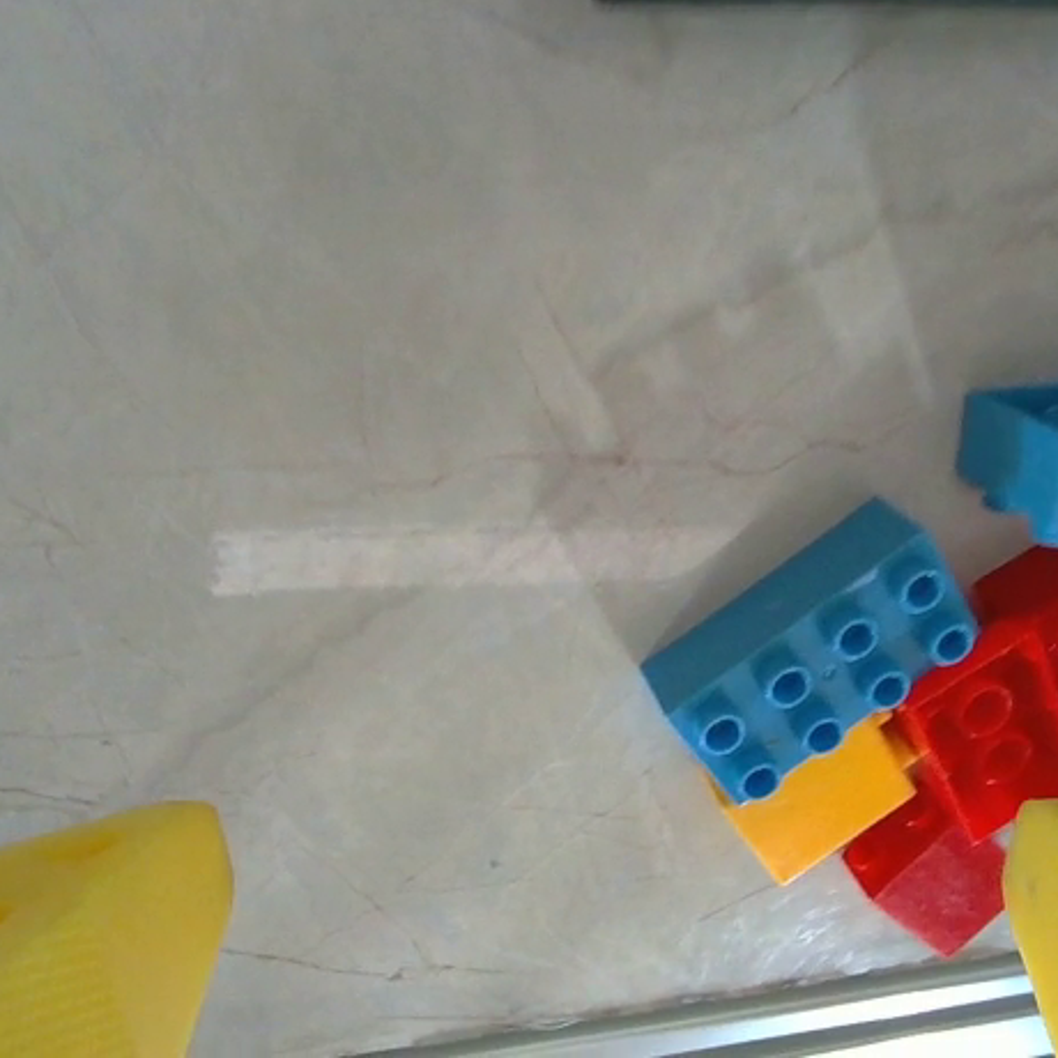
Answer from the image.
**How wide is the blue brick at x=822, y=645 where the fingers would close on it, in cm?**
about 3.6 cm

